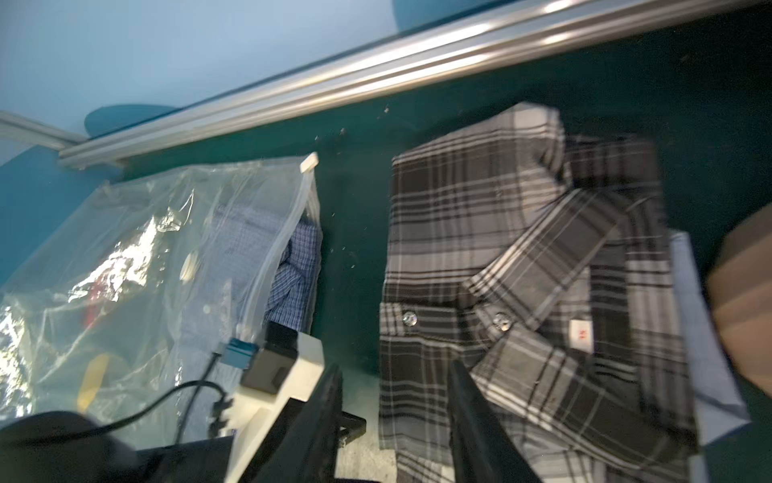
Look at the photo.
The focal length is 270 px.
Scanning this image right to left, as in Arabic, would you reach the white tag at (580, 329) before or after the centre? before
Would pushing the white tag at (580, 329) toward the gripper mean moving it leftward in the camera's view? yes
